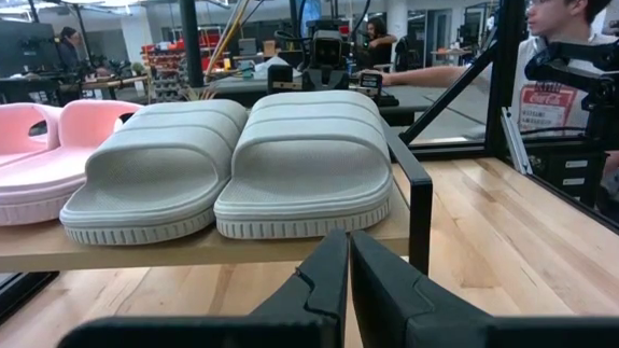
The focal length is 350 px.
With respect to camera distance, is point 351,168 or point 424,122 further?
point 424,122

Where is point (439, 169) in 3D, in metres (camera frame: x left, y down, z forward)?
(-0.213, -0.007, 0.566)

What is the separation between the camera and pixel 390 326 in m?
0.06

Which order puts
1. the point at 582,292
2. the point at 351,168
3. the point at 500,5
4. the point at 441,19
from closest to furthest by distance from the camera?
the point at 351,168 < the point at 582,292 < the point at 500,5 < the point at 441,19

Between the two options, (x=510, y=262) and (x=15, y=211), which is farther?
(x=510, y=262)

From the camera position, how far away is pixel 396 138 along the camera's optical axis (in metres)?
0.25

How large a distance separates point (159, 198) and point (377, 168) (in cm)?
13.1

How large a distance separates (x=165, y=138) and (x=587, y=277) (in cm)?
39.6

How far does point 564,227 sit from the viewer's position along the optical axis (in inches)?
15.59

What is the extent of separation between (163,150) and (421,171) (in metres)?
0.16

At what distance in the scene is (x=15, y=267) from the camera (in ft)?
0.72

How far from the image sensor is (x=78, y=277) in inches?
15.24

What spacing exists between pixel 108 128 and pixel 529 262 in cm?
46.0

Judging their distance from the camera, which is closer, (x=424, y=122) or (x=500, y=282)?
(x=500, y=282)

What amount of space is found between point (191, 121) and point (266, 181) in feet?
0.29

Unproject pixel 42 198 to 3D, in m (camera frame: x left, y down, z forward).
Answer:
(0.183, 0.017, 0.240)

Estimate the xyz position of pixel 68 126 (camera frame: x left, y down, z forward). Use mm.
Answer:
(253, -49, 369)

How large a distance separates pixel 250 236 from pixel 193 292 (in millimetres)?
203

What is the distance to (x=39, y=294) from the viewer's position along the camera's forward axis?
1.210 ft

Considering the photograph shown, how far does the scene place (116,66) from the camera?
3.80 meters

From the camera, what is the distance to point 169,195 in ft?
0.69

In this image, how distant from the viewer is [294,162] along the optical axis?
8.36 inches

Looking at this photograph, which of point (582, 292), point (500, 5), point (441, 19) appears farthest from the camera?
point (441, 19)
